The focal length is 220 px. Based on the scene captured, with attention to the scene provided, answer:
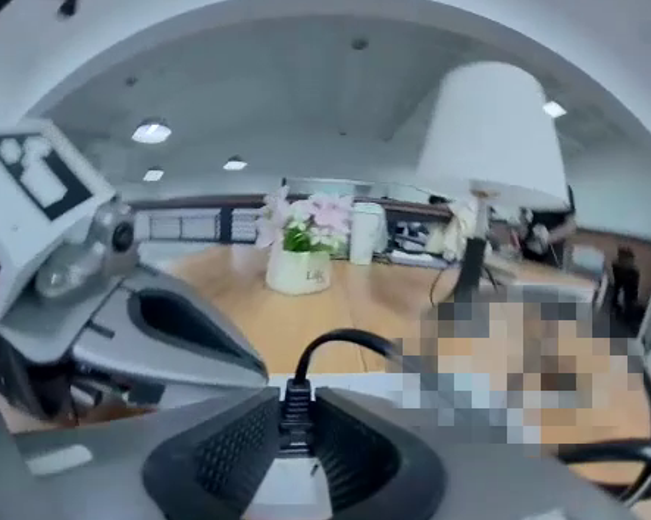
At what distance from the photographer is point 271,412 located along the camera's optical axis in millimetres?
89

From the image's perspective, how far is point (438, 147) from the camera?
25.7cm

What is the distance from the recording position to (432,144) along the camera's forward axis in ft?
0.900

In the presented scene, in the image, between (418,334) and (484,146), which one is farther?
(418,334)

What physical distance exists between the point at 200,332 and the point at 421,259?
0.788 meters

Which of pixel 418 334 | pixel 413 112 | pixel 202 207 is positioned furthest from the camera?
pixel 413 112

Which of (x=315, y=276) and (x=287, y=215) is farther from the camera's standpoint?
(x=315, y=276)

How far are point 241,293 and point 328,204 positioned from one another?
0.707ft

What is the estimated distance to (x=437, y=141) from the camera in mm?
263

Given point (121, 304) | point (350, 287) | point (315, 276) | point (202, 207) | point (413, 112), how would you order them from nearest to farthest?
1. point (121, 304)
2. point (315, 276)
3. point (350, 287)
4. point (202, 207)
5. point (413, 112)

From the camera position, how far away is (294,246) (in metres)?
0.363

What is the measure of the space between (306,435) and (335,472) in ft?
0.081

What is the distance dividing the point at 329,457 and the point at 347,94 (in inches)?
181.62

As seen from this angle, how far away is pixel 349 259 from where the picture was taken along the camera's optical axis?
0.723 meters

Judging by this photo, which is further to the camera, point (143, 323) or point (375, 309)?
point (375, 309)

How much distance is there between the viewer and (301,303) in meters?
0.356

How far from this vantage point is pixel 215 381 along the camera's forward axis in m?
0.090

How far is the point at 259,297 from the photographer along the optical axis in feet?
1.192

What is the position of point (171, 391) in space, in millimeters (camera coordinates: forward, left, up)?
(77, 70, -60)

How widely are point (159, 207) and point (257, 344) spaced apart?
3.962 feet

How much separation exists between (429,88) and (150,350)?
15.171 feet

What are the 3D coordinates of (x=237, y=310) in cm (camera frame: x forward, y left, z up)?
(30.3, 12.9, -7.4)

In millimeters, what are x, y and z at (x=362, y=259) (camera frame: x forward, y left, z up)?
(691, -114, 3)
